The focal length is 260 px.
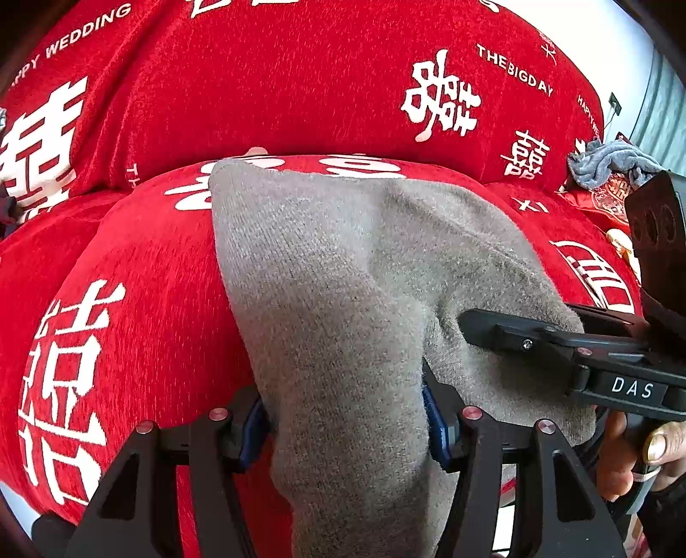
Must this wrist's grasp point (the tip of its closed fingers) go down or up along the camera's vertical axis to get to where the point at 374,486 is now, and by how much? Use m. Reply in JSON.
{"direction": "down", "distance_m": 0.019}

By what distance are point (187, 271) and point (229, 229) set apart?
0.276ft

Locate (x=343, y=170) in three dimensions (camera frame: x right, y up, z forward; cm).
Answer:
(-0.4, 18.4, 36.7)

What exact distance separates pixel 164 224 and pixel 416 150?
0.450m

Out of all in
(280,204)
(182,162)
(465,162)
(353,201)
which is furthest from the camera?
(465,162)

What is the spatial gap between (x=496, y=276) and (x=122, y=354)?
0.788ft

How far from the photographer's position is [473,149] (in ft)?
1.528

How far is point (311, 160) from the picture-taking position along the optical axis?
0.391m

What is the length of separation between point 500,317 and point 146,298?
23.2 centimetres

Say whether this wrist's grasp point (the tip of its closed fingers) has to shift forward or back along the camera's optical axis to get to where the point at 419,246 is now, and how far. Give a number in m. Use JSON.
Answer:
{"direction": "forward", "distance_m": 0.021}

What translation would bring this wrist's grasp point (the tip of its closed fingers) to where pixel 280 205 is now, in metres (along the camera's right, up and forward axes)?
(-0.036, 0.083, 0.006)

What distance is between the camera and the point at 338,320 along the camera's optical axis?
91mm

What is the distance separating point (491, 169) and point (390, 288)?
23.40 inches

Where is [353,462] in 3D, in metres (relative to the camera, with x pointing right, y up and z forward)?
(0.002, -0.047, 0.063)

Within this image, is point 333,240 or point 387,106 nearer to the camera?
point 333,240

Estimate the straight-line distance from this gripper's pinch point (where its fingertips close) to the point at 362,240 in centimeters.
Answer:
6.7

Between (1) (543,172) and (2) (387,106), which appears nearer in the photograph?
(2) (387,106)

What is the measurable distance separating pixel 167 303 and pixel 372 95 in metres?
0.421

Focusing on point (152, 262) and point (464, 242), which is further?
point (152, 262)

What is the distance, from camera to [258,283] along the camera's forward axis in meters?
0.107

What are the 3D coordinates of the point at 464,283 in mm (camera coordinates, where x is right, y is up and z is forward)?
(64, 5, 132)

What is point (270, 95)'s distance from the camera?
0.311m

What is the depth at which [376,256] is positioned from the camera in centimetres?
14.1

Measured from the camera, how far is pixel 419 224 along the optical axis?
0.548 feet

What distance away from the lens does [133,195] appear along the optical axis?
294mm

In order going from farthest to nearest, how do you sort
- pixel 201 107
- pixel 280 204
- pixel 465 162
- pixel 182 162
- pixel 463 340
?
pixel 465 162
pixel 182 162
pixel 201 107
pixel 280 204
pixel 463 340

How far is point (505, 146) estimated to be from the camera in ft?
1.588
